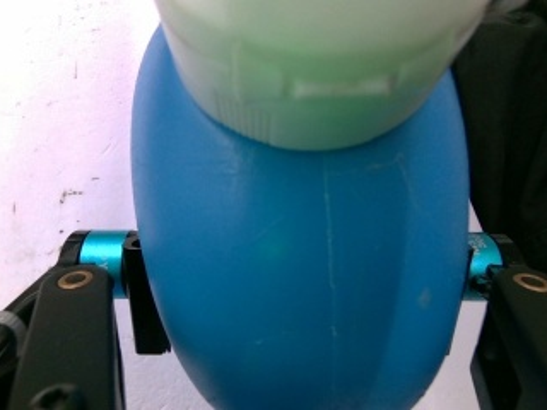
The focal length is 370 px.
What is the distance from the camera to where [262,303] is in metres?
0.067

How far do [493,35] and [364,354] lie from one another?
280 millimetres

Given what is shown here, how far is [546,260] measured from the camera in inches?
9.41

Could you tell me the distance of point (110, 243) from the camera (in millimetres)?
90

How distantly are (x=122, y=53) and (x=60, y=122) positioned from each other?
0.068m

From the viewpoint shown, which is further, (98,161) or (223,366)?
(98,161)

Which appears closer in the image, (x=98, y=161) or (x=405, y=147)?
(x=405, y=147)

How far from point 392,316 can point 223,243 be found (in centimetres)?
3.4

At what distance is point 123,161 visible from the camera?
0.232m

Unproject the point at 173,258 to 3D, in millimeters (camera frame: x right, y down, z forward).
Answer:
(-19, 10, 70)

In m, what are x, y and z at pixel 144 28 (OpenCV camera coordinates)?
(-0.098, -0.134, 0.273)

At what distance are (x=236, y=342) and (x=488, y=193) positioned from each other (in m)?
0.231

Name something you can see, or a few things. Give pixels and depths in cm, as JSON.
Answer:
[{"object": "blue bottle", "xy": [296, 282], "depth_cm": 6.6}]

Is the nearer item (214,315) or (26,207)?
(214,315)

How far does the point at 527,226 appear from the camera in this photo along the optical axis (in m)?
0.243

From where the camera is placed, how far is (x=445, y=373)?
19.7 cm

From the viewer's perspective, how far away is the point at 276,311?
2.65 inches

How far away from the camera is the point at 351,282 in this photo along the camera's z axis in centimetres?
6.7
